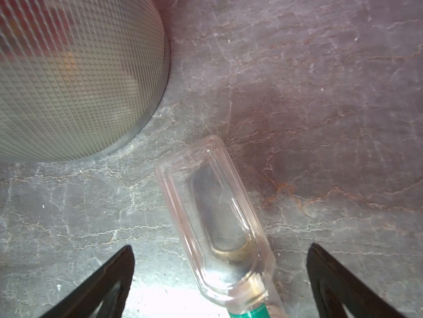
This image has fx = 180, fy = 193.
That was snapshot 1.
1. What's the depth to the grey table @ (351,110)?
Approx. 6.7 inches.
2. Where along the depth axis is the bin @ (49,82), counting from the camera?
Approx. 4.0 inches.
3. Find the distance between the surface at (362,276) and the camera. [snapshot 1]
Approx. 6.1 inches.
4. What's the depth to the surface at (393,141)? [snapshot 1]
Approx. 6.4 inches.
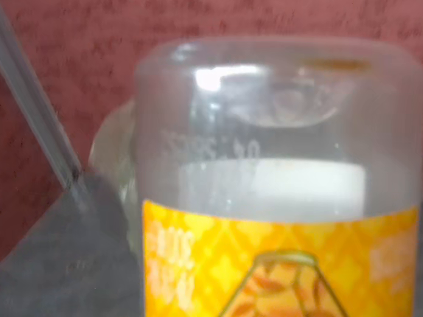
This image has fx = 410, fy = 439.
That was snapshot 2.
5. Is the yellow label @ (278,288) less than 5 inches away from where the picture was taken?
Yes.
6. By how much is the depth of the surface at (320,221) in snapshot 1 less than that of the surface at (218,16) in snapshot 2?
17.3 inches.
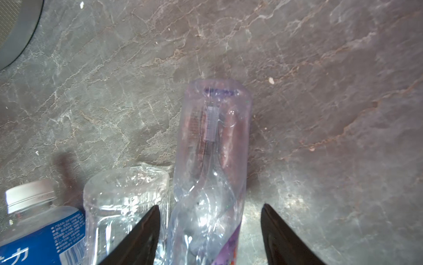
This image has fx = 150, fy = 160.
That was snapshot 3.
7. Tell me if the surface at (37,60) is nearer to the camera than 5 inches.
No.
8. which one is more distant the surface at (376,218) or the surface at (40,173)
The surface at (40,173).
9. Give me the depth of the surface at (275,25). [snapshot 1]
Approx. 7.5 inches.
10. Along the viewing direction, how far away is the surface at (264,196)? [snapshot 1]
Approx. 6.8 inches.
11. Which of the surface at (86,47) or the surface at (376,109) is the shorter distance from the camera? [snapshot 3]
The surface at (376,109).
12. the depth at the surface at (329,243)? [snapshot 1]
Approx. 6.3 inches.
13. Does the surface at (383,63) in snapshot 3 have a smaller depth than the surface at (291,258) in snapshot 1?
Yes.
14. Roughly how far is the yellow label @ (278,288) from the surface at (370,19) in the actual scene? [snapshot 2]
Approx. 21.1 inches.
